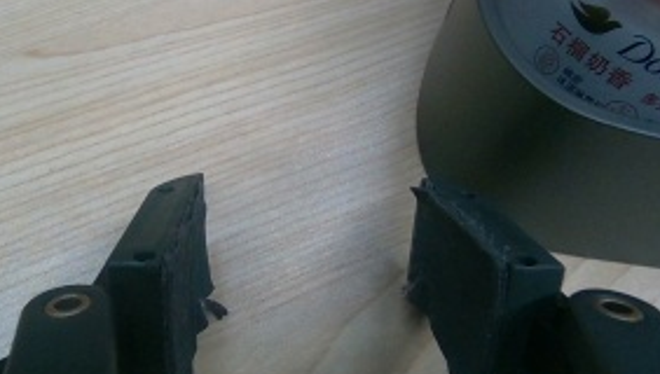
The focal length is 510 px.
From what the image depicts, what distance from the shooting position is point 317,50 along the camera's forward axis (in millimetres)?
146

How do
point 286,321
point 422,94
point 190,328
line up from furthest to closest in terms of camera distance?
1. point 422,94
2. point 286,321
3. point 190,328

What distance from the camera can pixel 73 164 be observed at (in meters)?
0.12

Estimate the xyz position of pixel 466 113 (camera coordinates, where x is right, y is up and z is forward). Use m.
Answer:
(0.027, 0.015, 0.107)

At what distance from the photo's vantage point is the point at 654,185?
97 millimetres

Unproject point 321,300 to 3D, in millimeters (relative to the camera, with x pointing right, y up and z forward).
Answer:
(-2, -24, 107)

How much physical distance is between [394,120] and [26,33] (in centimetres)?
10.5

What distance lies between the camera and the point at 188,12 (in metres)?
0.15

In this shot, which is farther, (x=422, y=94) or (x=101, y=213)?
(x=422, y=94)

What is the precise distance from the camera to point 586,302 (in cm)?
7.0

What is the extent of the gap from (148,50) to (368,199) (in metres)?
0.07

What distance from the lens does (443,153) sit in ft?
0.39

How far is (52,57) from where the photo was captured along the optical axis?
13.2 centimetres

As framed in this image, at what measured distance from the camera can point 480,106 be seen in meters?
0.10

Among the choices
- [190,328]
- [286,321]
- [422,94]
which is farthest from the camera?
[422,94]

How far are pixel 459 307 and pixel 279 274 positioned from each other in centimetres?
4.2

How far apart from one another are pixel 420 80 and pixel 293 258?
0.211 feet

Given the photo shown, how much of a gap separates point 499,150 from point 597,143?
1.7cm

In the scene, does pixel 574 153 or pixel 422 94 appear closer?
pixel 574 153

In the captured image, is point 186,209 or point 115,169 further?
point 115,169

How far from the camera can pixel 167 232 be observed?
73mm

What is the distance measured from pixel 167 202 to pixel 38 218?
0.05 meters

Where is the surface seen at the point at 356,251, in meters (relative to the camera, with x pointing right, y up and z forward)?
(0.006, -0.014, 0.115)
